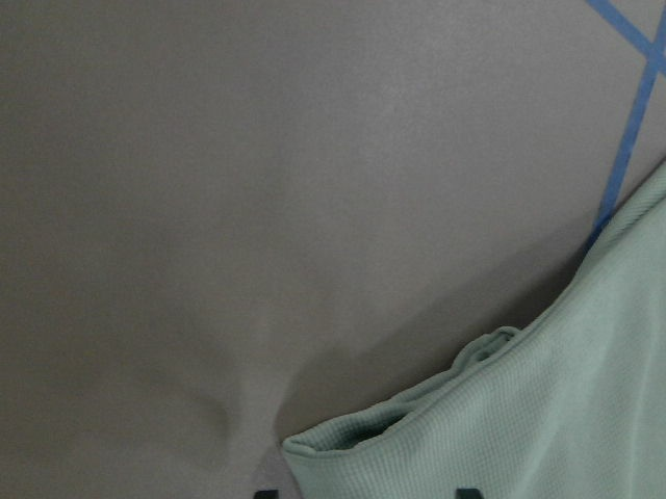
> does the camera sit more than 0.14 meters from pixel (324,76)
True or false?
true
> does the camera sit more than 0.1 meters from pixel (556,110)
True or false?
true
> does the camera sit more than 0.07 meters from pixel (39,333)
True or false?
true
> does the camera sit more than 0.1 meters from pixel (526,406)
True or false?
true
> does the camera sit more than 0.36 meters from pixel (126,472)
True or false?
false
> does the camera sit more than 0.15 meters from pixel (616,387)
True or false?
true
